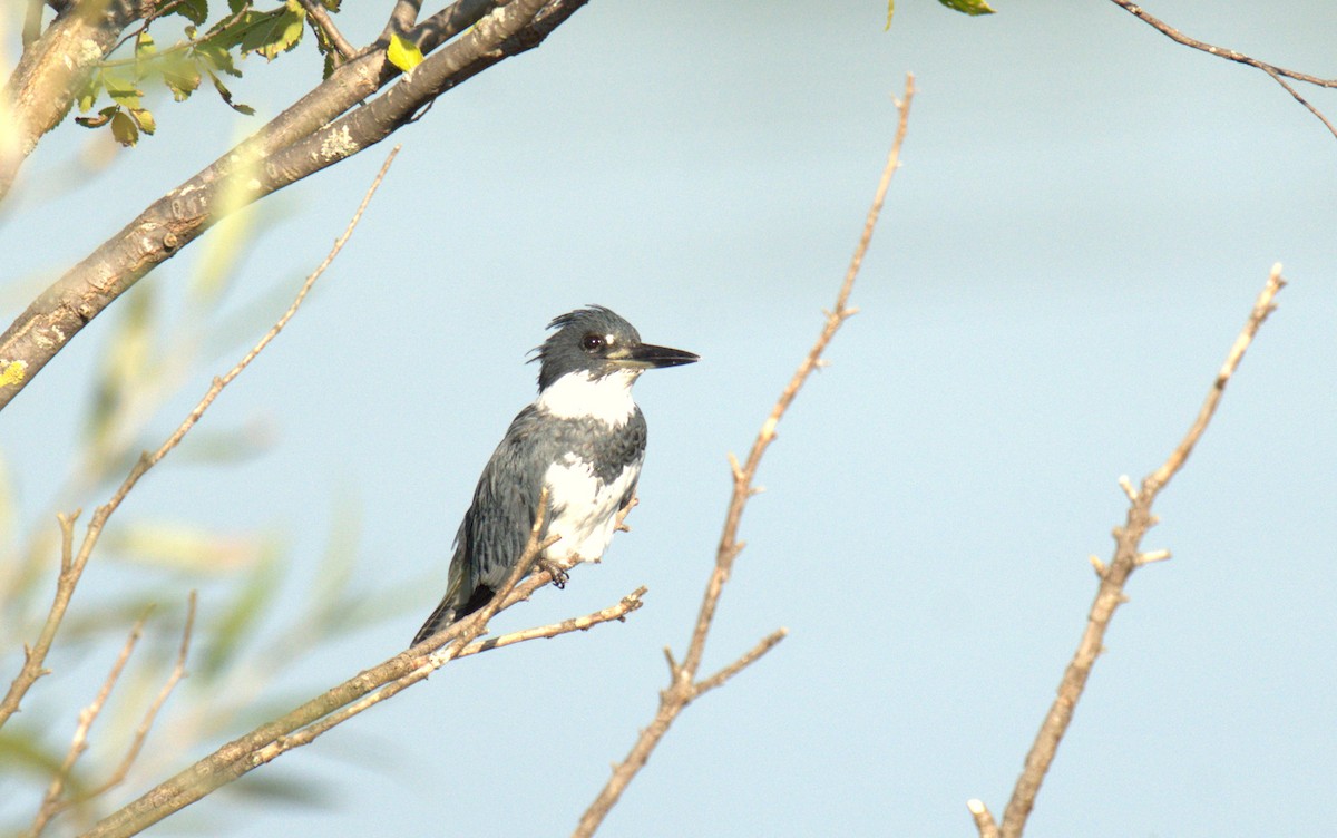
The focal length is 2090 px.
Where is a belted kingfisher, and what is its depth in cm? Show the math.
Location: (557, 458)
Opposite edges: (416, 643), (633, 328)
Apparent size = √((633 - 416)² + (643 - 328)²) = 383 px
Actual size ≈ 23.5 cm
Distance from the camera = focal length × actual size / apparent size = 2090 × 23.5 / 383 = 128.2 cm
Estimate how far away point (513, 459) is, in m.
1.291
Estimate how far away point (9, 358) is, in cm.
74.3
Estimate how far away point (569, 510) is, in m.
1.252
